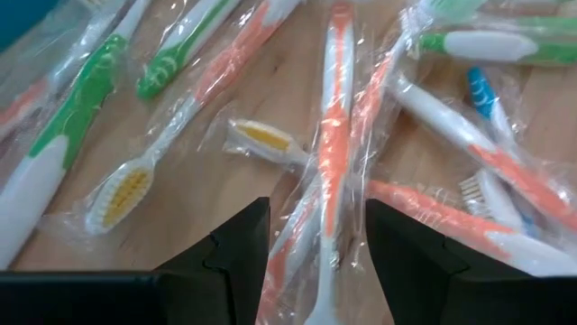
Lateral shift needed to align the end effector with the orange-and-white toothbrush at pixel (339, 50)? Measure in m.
right by 0.013 meters
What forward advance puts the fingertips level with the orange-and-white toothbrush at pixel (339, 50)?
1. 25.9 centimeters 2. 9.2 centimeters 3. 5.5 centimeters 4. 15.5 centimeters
3. 5.5 centimeters
